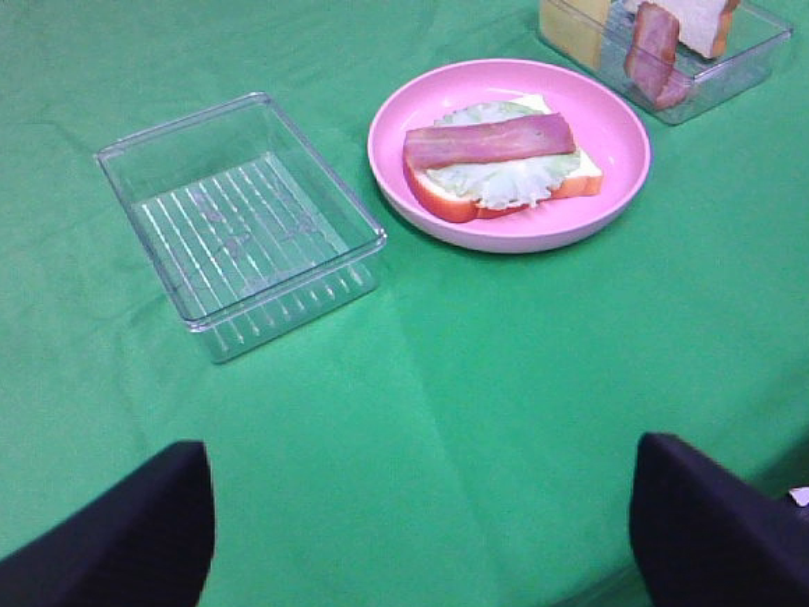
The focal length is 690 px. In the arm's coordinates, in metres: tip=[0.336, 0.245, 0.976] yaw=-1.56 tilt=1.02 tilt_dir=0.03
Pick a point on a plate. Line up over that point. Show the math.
Plate: at (611, 183)
Going straight down, the gripper lands: below the image
Gap right in the image ≈ 0.146 m
Gap up in the image ≈ 0.342 m
Image right, in the arm's axes = (cos(yaw), sin(yaw)) = (cos(-1.56), sin(-1.56)) = (0.011, -1.000)
Image up, in the arm's axes = (-sin(yaw), cos(yaw)) = (1.000, 0.011)
Move = gap right * image right + gap up * image up = 0.146 * (0.011, -1.000) + 0.342 * (1.000, 0.011) = (0.344, -0.142) m
Target = tip + move = (0.336, 0.245) + (0.344, -0.142) = (0.680, 0.103) m
Length of the move = sqrt(0.344^2 + (-0.142)^2) = 0.372 m
Lined up already (within 0.02 m)? 0.372 >= 0.02, so no
